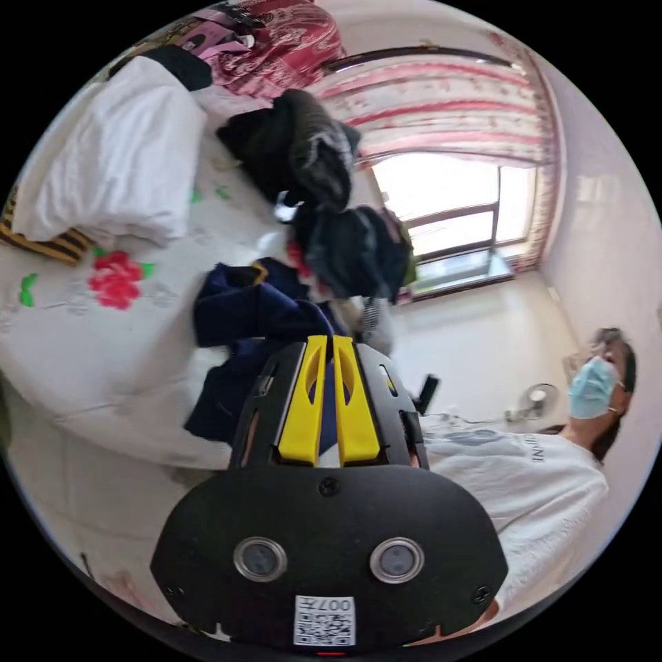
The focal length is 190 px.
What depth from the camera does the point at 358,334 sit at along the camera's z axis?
970 mm

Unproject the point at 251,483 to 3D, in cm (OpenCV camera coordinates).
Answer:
(-2.4, 4.4, 4.5)

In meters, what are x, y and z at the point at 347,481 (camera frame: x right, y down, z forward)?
(0.004, 0.042, 0.047)

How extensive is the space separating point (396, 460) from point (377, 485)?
0.047 feet

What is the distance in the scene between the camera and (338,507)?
41 millimetres

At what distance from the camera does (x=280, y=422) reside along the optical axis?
0.069m

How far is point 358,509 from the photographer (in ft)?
0.130

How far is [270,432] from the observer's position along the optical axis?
6.5cm

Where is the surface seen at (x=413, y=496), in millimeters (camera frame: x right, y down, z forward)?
(24, 46, 42)

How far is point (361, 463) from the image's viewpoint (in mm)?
60

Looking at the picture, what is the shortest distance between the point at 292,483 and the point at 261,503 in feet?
0.037

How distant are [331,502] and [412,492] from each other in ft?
0.079

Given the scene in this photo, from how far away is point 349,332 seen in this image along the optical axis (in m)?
0.895

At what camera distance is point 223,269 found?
0.917ft

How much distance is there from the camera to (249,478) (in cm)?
4.6

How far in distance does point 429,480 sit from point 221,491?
0.209 ft
